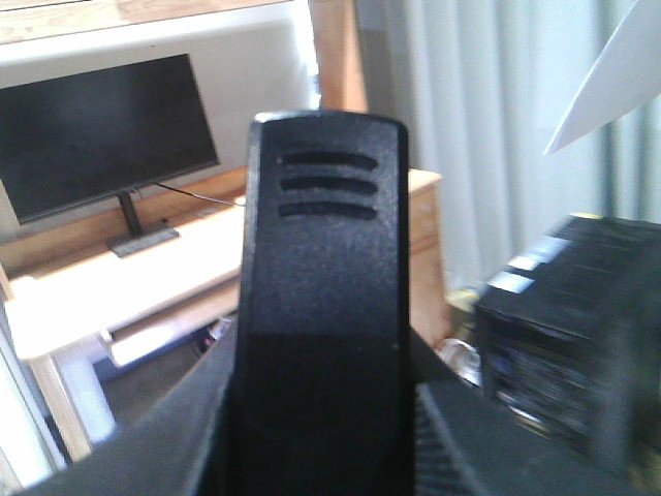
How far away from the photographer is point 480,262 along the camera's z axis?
2049 millimetres

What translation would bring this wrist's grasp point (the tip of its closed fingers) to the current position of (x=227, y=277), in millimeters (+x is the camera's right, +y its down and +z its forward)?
(-208, 88, 1047)

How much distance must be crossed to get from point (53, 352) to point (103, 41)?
1.192 meters

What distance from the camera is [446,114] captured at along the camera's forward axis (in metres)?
1.916

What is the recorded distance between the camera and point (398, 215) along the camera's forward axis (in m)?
0.102

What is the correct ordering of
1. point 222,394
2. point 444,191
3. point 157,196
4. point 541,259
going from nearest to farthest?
point 222,394, point 541,259, point 157,196, point 444,191

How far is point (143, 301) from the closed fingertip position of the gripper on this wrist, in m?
1.023

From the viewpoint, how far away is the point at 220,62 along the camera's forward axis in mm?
2036

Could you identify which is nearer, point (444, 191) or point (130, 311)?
point (130, 311)

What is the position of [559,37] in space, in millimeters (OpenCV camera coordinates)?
(685, -536, 1471)

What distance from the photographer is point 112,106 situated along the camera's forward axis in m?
1.290

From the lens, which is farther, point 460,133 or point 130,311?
point 460,133

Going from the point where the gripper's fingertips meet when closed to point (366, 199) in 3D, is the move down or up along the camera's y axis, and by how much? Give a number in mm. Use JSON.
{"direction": "up", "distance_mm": 35}

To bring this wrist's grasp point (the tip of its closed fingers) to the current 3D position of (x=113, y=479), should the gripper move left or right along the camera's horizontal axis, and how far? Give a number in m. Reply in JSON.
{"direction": "left", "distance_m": 0.030}

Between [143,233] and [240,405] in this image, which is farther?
[143,233]

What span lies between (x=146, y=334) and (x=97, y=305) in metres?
0.118

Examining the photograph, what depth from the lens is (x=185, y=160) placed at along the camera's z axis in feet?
4.639

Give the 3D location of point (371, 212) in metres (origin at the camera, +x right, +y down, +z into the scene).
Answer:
(0.011, -0.003, 0.103)

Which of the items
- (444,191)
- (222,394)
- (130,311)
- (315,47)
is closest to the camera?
(222,394)

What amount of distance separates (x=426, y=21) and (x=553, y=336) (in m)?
1.267

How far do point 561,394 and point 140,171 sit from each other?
111.8cm

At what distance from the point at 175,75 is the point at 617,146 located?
1.230m

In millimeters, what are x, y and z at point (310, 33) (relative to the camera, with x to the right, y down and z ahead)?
(-29, -661, 1768)

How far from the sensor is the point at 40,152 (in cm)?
122.4

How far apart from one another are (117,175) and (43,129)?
0.193 m

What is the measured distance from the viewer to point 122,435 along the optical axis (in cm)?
7.2

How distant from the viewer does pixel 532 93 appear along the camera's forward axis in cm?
160.0
